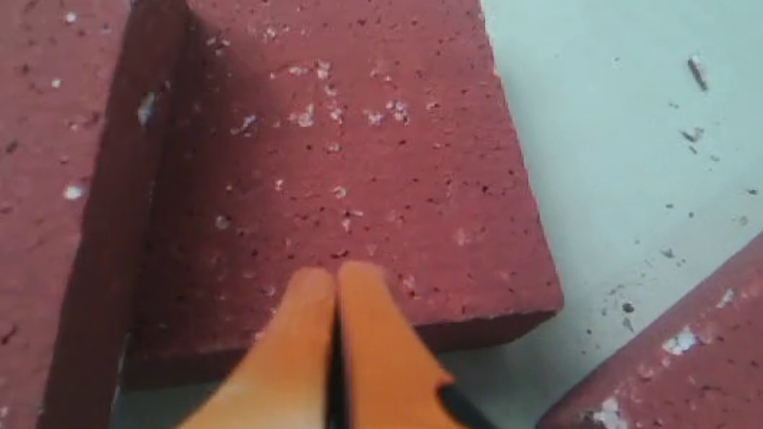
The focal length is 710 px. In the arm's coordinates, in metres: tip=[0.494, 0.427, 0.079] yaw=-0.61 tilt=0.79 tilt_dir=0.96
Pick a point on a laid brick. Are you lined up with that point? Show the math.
Laid brick: at (688, 419)
Going straight down, the gripper lands at: (333, 377)
Gap right in the picture ≈ 0.079 m
Gap up in the picture ≈ -0.012 m
Picture right, in the arm's axes = (cos(yaw), sin(yaw)) = (cos(-0.61), sin(-0.61)) = (0.820, -0.573)
Picture up, in the arm's axes = (-sin(yaw), cos(yaw)) = (0.573, 0.820)
Move = gap right × picture right + gap up × picture up = 0.079 × (0.820, -0.573) + (-0.012) × (0.573, 0.820) = (0.058, -0.055) m
Goal = tip + move = (0.494, 0.427) + (0.058, -0.055) = (0.552, 0.372) m
Distance to move = √(0.058² + (-0.055)²) = 0.080 m
Lined up (within 0.02 m)? 0.080 ≥ 0.02, so no
